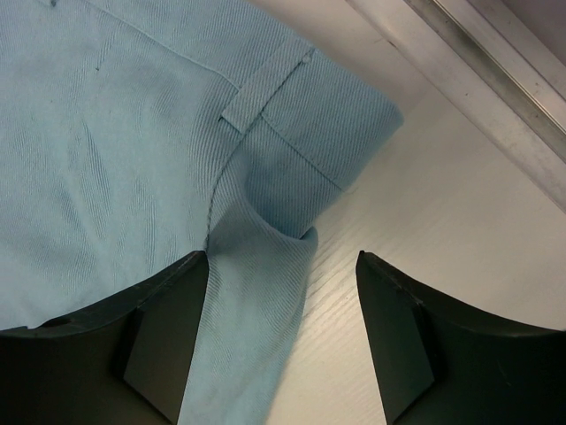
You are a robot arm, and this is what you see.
depth of point (534, 36)
Use centimetres. Don't use digits.
Seventeen centimetres
Is point (348, 244) at a shallower depth than point (39, 297)? True or false?
True
What's the distance between point (499, 26) and point (39, 297) in centimetres? Don't use digits.
Thirty-two centimetres
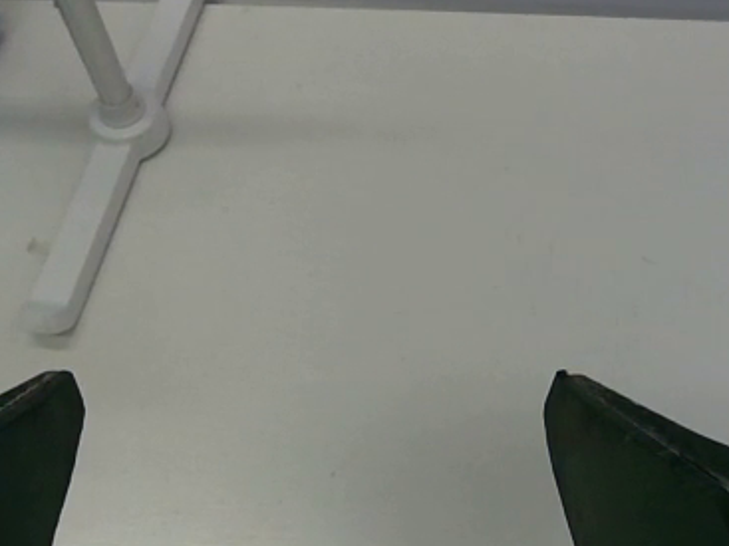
depth of point (529, 20)
Use centimetres. Don't use digits.
Sixty-eight centimetres
Is point (656, 469) at a shallower depth than point (62, 290)? True or false?
True
What's the distance between point (529, 20) and point (656, 469) in centimetres? Don't use digits.
Sixty-three centimetres
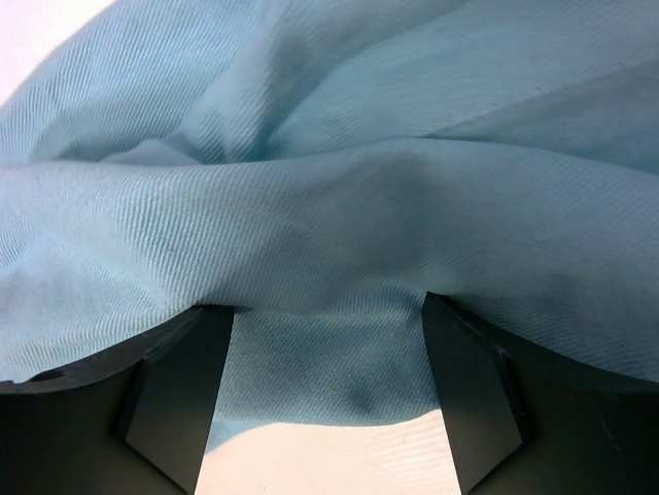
depth of point (481, 468)
Use centimetres. Don't use digits.
Nine centimetres
Is point (258, 200) at a shallower depth than point (431, 388)? True or false?
True
What's the distance between point (195, 277) and point (227, 320) in centimetres? Don't use digits.
Two centimetres
